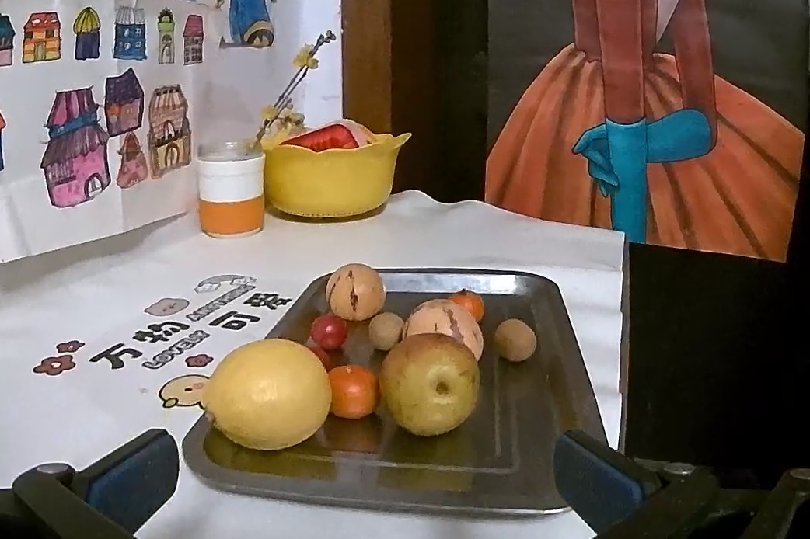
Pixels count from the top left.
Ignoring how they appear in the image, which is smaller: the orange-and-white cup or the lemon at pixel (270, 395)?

lemon

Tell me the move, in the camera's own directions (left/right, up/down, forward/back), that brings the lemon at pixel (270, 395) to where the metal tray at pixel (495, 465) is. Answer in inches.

4.2 to the right, 1.4 down, 0.1 forward

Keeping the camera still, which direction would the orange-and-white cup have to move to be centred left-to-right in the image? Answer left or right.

right

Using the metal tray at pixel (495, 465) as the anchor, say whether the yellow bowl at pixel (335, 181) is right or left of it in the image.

left

